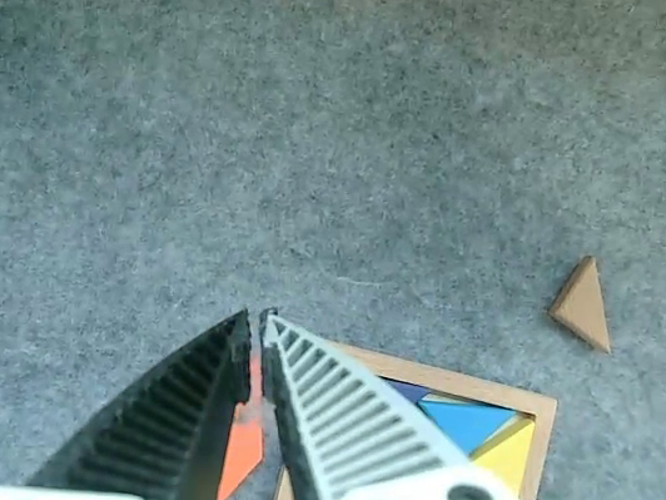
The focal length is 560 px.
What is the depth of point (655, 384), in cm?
28.5
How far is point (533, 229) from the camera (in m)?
0.284
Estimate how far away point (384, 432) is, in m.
0.091
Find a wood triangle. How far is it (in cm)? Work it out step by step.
Position in the image: (582, 306)
Edge pixels: (548, 312), (604, 303)
Apparent size = sqrt((604 - 548)^2 + (312 - 303)^2) = 57 px
Physical size: about 2.7 cm
Distance from the camera = focal length * physical size / apparent size = 560 * 2.7 / 57 = 26.5 cm
